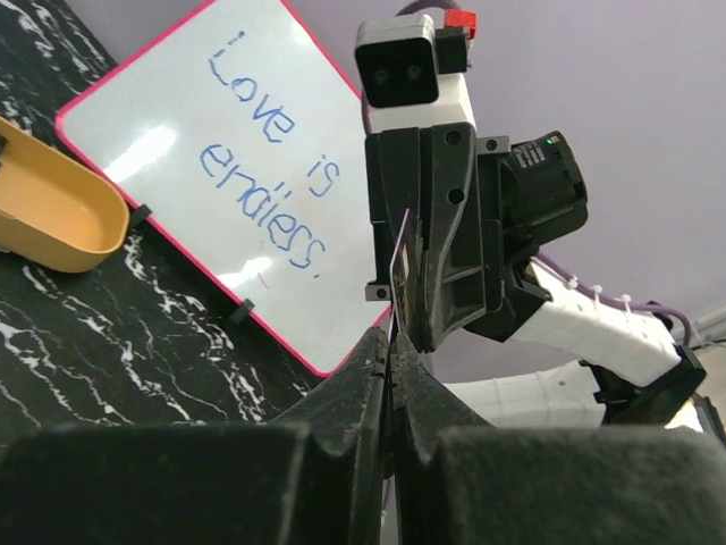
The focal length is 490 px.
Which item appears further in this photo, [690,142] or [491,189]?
[690,142]

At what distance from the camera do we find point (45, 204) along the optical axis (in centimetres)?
47.6

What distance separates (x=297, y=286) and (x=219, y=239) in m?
0.11

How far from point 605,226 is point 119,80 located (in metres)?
0.64

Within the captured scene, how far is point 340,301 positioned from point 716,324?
56.1cm

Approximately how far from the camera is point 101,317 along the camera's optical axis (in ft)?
1.52

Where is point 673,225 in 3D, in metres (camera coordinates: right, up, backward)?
(0.445, 0.068, -0.673)

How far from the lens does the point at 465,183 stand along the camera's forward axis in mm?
240

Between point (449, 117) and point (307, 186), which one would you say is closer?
point (449, 117)

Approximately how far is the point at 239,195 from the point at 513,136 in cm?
37.2

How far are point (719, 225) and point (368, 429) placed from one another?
2.561 feet

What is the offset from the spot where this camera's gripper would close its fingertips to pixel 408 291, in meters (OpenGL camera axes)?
(0.013, 0.011, -0.059)

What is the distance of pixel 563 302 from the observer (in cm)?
39.5

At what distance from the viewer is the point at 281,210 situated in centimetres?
60.5

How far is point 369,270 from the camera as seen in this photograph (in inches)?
25.80

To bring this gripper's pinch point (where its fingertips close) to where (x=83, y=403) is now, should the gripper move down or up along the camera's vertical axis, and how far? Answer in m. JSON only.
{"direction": "down", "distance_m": 0.087}

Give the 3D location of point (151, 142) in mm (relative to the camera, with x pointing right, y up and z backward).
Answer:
(-228, 140, -544)

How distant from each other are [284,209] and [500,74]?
0.33 metres

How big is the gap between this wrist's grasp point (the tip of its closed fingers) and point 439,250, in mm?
83

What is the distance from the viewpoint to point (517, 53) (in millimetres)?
622

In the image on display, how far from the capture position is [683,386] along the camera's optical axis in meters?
0.44

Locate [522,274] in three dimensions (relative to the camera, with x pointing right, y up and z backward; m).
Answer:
(0.129, -0.001, -0.388)

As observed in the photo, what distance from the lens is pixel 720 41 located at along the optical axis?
0.57m

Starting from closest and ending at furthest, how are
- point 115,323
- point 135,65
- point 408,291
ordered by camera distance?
point 408,291, point 115,323, point 135,65

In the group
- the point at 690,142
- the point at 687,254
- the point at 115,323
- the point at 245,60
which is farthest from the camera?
the point at 687,254

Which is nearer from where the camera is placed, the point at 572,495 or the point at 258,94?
the point at 572,495

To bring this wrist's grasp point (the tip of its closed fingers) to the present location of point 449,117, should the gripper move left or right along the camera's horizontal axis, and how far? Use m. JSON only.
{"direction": "right", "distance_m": 0.042}
